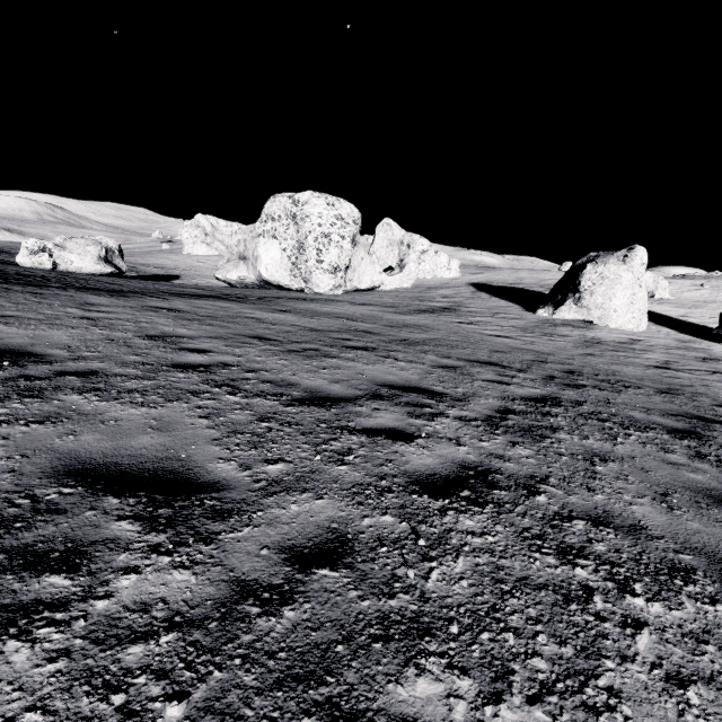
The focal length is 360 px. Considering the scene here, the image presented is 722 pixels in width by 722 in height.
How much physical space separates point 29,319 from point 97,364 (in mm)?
3390

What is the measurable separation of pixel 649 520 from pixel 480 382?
410cm

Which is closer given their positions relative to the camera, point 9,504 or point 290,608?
point 290,608

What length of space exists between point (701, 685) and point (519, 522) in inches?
46.0

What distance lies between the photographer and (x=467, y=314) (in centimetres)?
2150

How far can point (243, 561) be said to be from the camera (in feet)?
6.65

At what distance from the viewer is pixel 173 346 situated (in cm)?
638

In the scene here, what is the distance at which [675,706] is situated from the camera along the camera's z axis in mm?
1588

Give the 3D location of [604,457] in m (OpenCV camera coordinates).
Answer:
(2.90, 1.15, 4.31)

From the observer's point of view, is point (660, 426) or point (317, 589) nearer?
point (317, 589)

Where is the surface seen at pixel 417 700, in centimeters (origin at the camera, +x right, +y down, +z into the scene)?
(23, 138, 147)

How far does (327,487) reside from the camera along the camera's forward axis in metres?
2.85

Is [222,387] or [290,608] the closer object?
[290,608]

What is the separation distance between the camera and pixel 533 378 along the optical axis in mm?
8281

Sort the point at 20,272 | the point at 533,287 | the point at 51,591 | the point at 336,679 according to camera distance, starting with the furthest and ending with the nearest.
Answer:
the point at 533,287 > the point at 20,272 > the point at 51,591 > the point at 336,679

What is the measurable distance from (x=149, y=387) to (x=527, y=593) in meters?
4.31

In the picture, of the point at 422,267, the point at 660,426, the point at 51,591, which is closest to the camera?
the point at 51,591

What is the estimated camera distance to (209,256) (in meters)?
64.1

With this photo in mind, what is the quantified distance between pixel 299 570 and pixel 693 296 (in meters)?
44.7

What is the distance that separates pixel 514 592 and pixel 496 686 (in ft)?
1.99

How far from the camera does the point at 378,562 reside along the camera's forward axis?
216cm

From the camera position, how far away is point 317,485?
9.39ft

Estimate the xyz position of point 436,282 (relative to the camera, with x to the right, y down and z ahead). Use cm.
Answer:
(839, -877, 4038)
